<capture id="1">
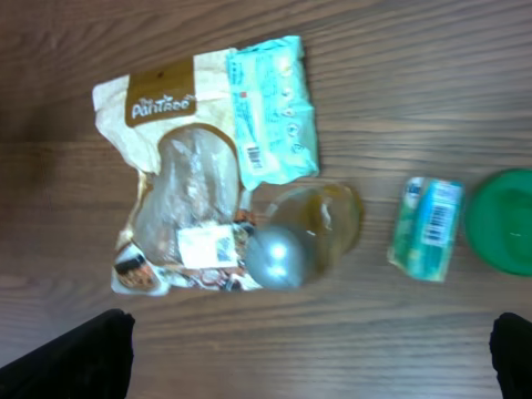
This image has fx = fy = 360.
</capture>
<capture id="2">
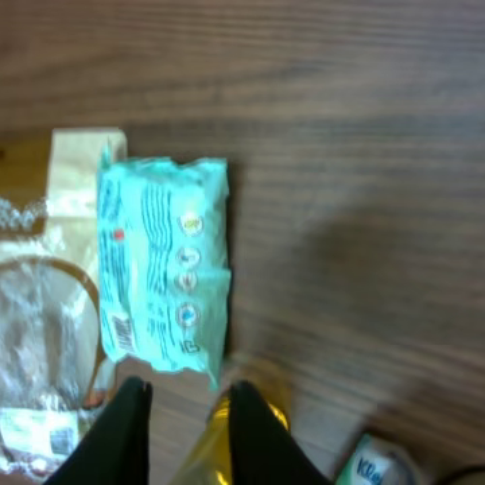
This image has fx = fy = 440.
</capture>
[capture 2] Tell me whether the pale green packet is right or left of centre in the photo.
Left.
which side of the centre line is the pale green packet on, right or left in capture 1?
Right.
